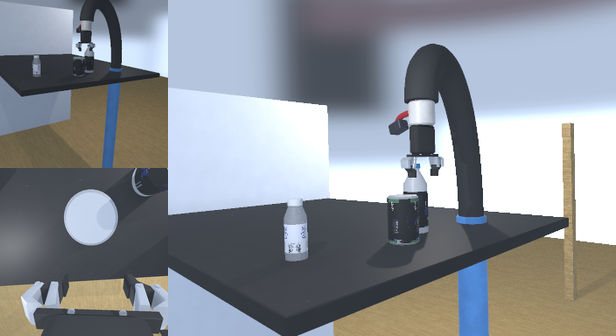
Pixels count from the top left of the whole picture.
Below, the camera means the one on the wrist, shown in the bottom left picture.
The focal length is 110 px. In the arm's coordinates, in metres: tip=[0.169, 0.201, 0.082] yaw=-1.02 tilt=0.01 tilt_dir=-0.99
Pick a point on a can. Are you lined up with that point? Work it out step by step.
Can: pixel (91, 217)
Where the gripper would land: (94, 243)
Offset right in the picture: about -0.006 m
Offset up in the picture: about 0.067 m
Picture right, in the arm's axes = (cos(yaw), sin(yaw)) = (cos(-1.02), sin(-1.02)) = (0.523, -0.852)
Picture up, in the arm's axes = (-sin(yaw), cos(yaw)) = (0.852, 0.523)
Move = offset right * picture right + offset up * picture up = -0.006 * (0.523, -0.852) + 0.067 * (0.852, 0.523) = (0.054, 0.040) m
New position = tip + move = (0.169, 0.201) + (0.054, 0.040) = (0.223, 0.241) m
Length of the move = sqrt(0.054^2 + 0.040^2) = 0.067 m
Lined up (within 0.02 m)? 0.067 >= 0.02, so no
